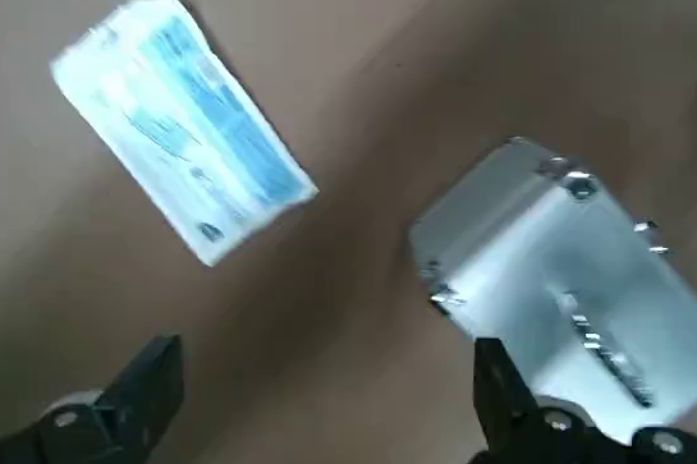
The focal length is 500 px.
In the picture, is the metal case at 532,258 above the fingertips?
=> Yes.
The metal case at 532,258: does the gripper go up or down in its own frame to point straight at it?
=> Down.
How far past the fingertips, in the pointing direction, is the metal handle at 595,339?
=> 23.9 cm.
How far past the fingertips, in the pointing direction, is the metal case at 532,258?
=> 22.8 cm.
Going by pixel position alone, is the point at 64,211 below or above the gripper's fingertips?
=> Above.
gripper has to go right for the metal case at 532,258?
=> Yes.
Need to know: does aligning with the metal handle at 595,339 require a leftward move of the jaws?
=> No.
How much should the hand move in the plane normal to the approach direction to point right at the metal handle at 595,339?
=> Right by 19.8 cm, then down by 10.8 cm.
